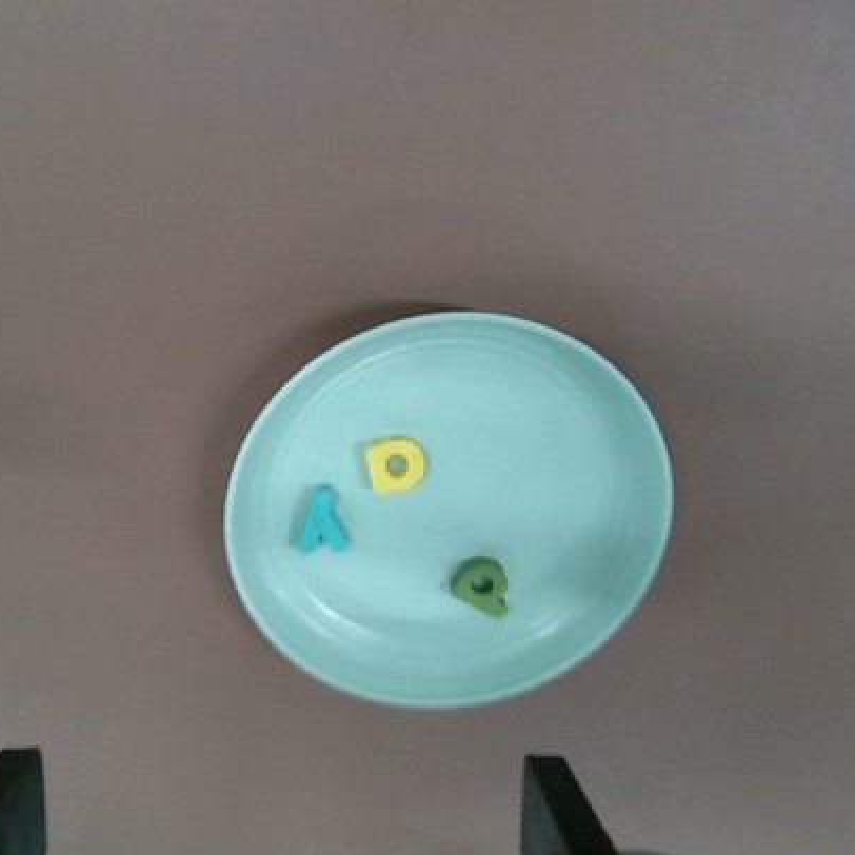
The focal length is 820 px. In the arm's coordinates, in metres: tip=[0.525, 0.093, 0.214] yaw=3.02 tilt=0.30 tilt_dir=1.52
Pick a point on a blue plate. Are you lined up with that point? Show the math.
Blue plate: at (546, 481)
Where the gripper would land: (301, 420)
Gap right in the picture ≈ 0.111 m
Gap up in the picture ≈ -0.035 m
Picture right, in the arm's axes = (cos(yaw), sin(yaw)) = (cos(3.02), sin(3.02)) = (-0.993, 0.121)
Picture up, in the arm's axes = (-sin(yaw), cos(yaw)) = (-0.121, -0.993)
Move = gap right × picture right + gap up × picture up = 0.111 × (-0.993, 0.121) + (-0.035) × (-0.121, -0.993) = (-0.106, 0.048) m
New position = tip + move = (0.525, 0.093) + (-0.106, 0.048) = (0.419, 0.141) m
Length of the move = √((-0.106)² + 0.048²) = 0.116 m
Lined up (within 0.02 m)? 0.116 ≥ 0.02, so no
